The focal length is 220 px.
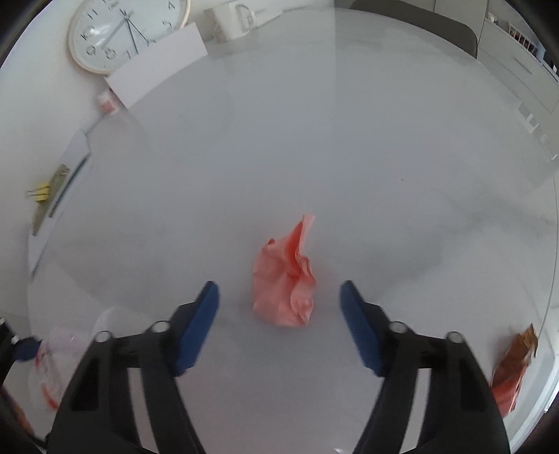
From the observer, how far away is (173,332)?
7.0 cm

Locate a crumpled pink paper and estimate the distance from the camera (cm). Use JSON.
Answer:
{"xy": [285, 283], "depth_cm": 13.4}

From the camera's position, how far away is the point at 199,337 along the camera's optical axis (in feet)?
0.266

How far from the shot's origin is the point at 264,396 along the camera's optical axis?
0.116 metres

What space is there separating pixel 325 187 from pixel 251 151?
0.075 meters

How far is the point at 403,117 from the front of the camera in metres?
0.180

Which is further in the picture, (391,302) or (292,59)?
(292,59)

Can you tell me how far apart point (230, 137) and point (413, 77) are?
0.906 ft

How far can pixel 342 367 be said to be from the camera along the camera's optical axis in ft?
0.384

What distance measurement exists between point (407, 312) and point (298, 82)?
0.861 feet

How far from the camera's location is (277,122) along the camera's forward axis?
0.195 m

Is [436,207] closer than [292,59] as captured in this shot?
Yes

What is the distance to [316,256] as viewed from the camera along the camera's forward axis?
0.478 ft

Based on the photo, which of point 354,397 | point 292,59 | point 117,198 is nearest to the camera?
point 354,397

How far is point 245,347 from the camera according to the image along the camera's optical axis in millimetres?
130

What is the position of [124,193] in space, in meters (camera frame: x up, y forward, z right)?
(0.042, 0.197, -0.175)

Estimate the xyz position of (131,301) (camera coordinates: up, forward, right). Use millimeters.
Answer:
(-64, 152, -131)

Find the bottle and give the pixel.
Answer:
(52, 359)

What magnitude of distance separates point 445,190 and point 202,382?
254 mm
